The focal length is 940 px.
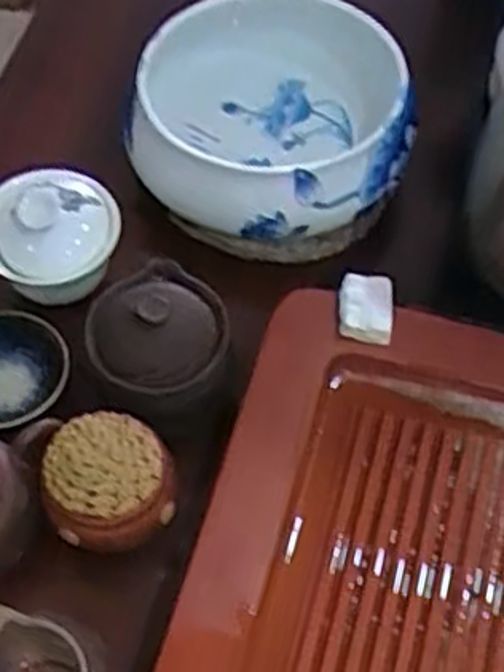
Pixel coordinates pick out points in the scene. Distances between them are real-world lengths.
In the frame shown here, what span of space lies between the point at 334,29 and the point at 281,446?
316 mm

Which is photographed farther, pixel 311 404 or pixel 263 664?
pixel 311 404

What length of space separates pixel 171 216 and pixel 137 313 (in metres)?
0.147

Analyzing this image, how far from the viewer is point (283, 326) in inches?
23.34

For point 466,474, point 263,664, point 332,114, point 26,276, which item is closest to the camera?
point 263,664

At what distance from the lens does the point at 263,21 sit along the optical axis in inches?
27.89

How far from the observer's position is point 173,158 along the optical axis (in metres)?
0.639

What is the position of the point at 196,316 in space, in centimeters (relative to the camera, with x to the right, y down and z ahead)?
(-3.3, -1.1, 56.4)

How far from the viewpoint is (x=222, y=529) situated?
1.728 ft

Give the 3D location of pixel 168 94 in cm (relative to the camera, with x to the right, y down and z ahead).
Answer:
(-6.1, -17.3, 70.1)

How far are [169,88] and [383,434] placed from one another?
307 mm

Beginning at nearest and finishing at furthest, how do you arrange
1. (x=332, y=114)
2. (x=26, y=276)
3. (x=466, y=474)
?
1. (x=466, y=474)
2. (x=26, y=276)
3. (x=332, y=114)

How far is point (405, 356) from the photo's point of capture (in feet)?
1.923

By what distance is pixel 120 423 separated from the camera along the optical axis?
0.522 m

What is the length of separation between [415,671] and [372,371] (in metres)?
0.186

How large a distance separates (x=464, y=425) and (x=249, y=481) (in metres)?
0.141

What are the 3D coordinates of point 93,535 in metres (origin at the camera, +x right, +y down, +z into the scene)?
(-0.089, 0.111, 0.514)

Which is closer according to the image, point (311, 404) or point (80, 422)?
point (80, 422)

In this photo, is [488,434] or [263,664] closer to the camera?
[263,664]

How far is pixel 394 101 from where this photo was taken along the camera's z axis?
26.51 inches

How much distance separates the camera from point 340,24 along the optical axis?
2.269 feet

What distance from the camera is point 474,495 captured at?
546mm

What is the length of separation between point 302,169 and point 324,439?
178mm
